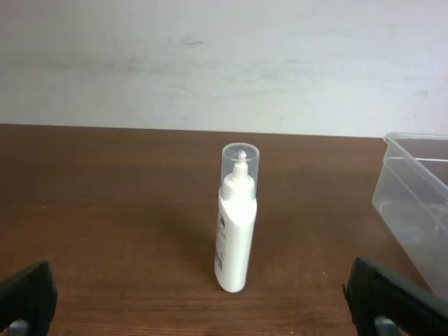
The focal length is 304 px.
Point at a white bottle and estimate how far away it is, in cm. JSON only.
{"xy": [237, 219], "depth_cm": 24.1}
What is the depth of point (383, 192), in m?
0.392
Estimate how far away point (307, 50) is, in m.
0.542
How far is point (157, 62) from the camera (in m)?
0.558
